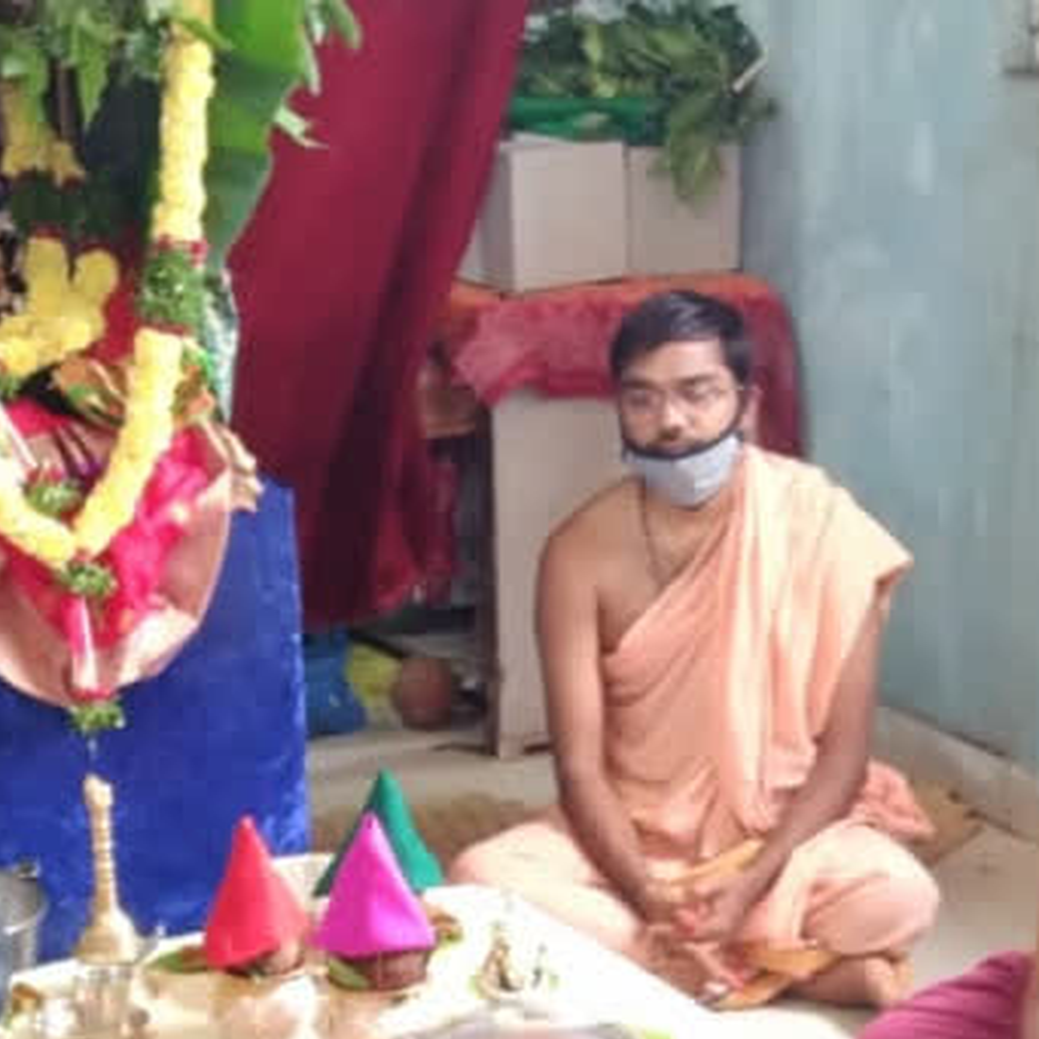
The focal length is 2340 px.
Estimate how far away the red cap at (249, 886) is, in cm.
337.9
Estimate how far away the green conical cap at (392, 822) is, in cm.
359.4
